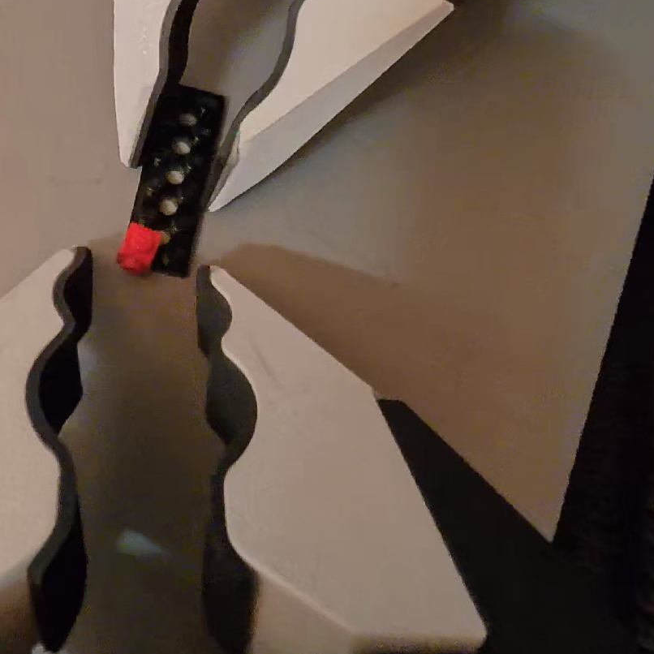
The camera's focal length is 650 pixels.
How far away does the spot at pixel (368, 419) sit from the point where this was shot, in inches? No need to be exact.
4 inches
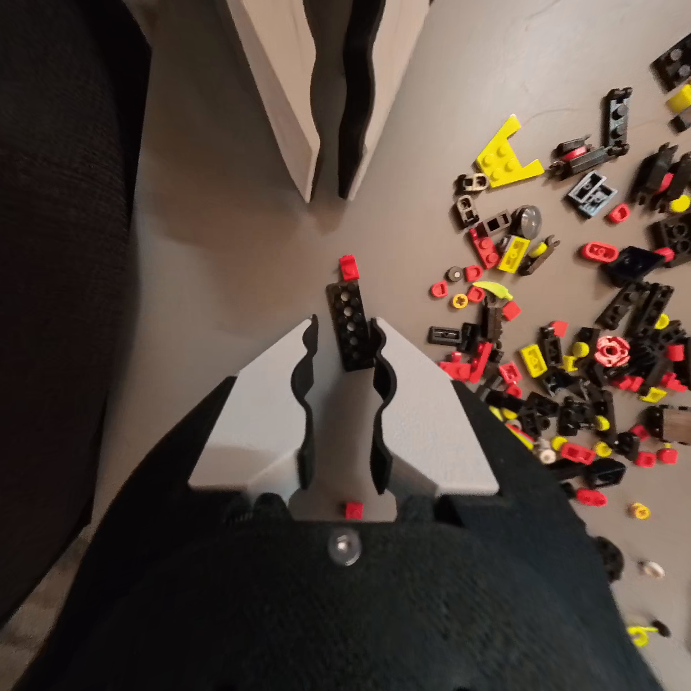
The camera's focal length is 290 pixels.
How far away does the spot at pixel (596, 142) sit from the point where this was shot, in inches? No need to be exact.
6 inches
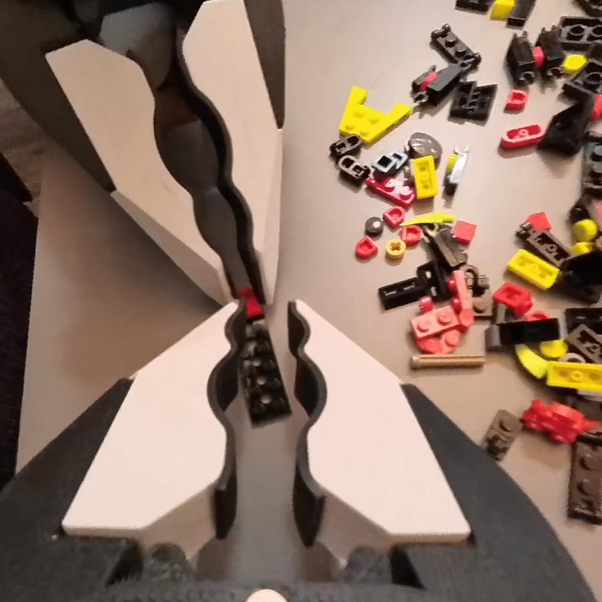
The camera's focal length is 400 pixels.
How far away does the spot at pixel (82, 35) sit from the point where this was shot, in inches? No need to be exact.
5 inches
